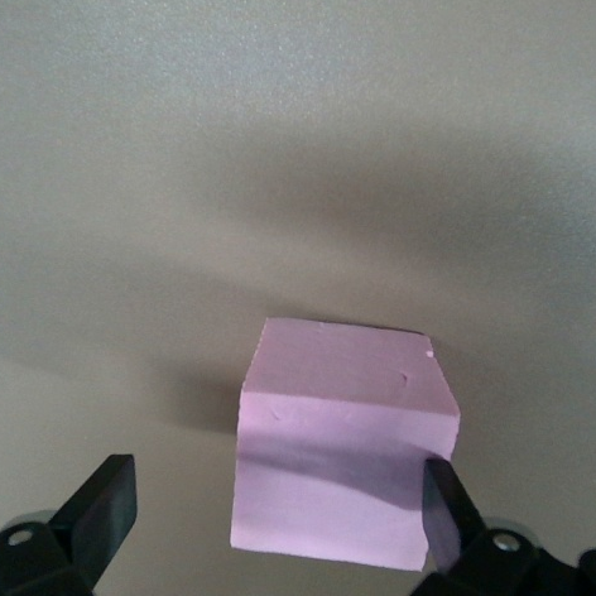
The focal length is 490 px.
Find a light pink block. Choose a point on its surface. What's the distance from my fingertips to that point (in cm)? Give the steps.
Where the fingertips would meet: at (280, 483), depth ≈ 16.4 cm
Light pink block: at (347, 405), depth ≈ 14.2 cm
Forward = object depth - fingertip depth = 14.2 - 16.4 = -2.2 cm
Right of the fingertips ≈ 2.1 cm
Down from the fingertips ≈ -3.1 cm
Straight-line distance = √(forward² + right² + down²) = √((-2.2)² + 2.1² + (-3.1)²) = 4.3 cm
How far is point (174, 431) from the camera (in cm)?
21.5
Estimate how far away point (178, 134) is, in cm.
17.3
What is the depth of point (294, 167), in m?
0.174
